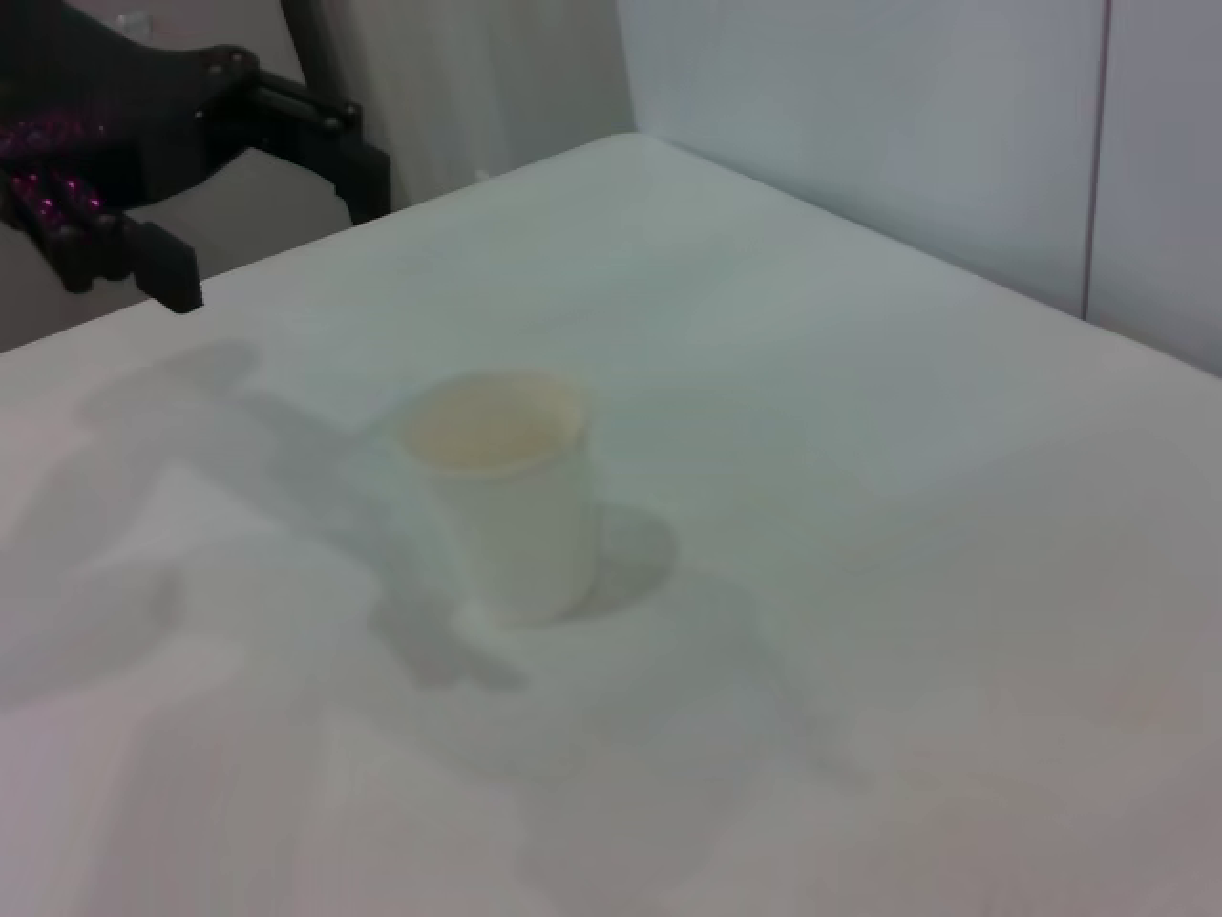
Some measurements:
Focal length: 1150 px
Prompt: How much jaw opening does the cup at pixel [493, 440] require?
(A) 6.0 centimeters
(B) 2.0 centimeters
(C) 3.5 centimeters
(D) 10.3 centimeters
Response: (A)

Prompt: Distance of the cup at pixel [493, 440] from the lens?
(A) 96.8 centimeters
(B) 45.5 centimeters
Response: (B)

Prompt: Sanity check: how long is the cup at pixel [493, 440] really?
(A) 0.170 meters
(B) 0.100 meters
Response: (B)

